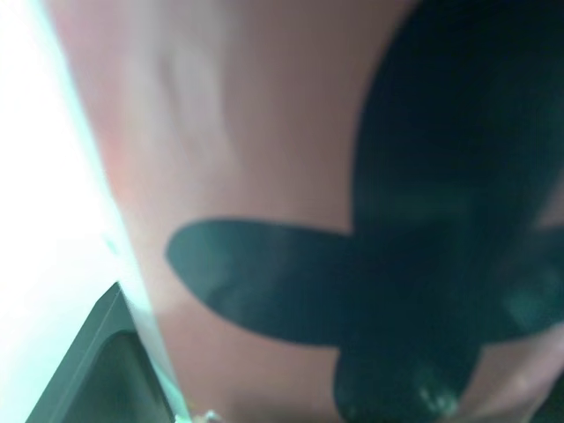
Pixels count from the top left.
> Could you estimate how far the spot at (309, 207) is from the camera?
(A) 63 mm
(B) 113 mm
A
> How far from the camera would you say the spot at (530, 113) is?
(A) 94 mm
(B) 163 mm
(C) 54 mm
C
> Report the point-to-point distance between the spot at (385, 384) and the spot at (361, 205).
(A) 44 mm
(B) 29 mm
(C) 20 mm
A
> In this picture, how far from the camera is the spot at (115, 199)?
(A) 33 mm
(B) 71 mm
B
> Compute the depth of the spot at (452, 312) in camera coordinates.
(A) 68 mm
(B) 44 mm
A
